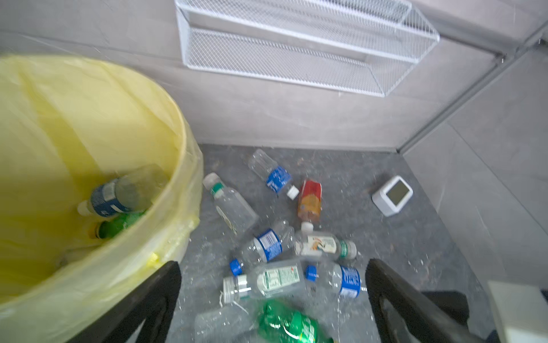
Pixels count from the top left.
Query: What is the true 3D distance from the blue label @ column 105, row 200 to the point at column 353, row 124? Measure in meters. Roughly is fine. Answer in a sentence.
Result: From the blue label @ column 105, row 200 to the point at column 353, row 124 it is 0.71 meters.
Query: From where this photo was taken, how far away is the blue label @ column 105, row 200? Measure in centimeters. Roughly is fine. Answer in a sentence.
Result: The blue label @ column 105, row 200 lies at roughly 35 centimeters from the camera.
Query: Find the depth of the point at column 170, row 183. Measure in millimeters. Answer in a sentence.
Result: From the lens, the point at column 170, row 183 is about 188 millimeters away.
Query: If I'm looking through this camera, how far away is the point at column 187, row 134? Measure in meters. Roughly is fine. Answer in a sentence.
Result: The point at column 187, row 134 has a depth from the camera of 0.23 meters.
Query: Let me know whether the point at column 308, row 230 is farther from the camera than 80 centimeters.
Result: No.
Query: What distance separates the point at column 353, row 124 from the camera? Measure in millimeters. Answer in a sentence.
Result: The point at column 353, row 124 appears at a camera distance of 684 millimeters.
